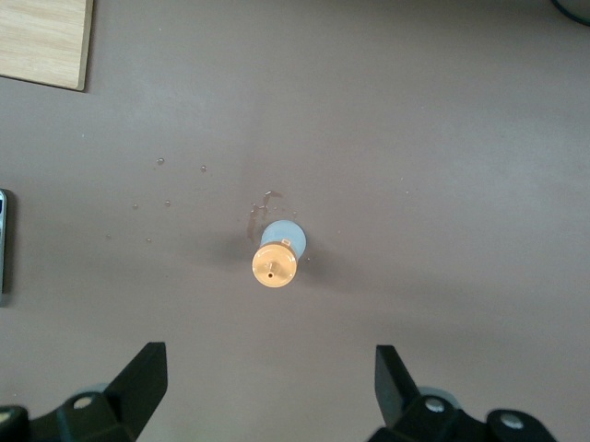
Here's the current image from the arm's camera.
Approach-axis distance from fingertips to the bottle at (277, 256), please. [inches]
10.1in
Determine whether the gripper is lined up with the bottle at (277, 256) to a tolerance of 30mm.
yes
